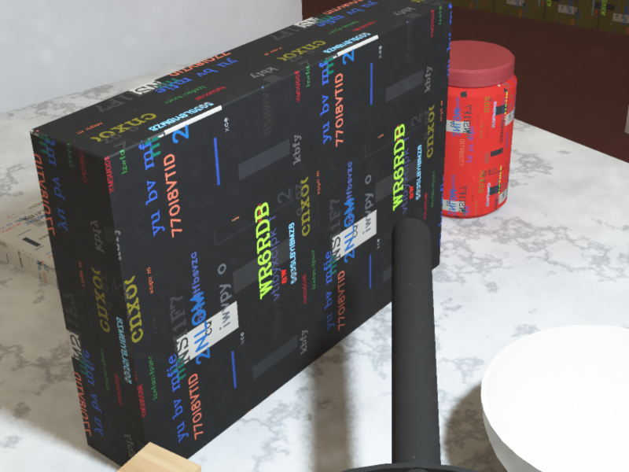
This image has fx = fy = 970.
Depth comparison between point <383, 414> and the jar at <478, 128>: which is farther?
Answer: jar at <478, 128>
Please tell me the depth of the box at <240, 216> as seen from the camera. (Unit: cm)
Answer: 53.3
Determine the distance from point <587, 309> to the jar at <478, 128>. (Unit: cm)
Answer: 16.6
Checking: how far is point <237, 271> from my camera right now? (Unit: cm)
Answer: 54.5
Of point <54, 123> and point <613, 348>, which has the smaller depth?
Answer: point <54, 123>
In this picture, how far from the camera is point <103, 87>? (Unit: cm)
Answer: 107.8
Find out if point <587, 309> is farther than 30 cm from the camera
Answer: yes
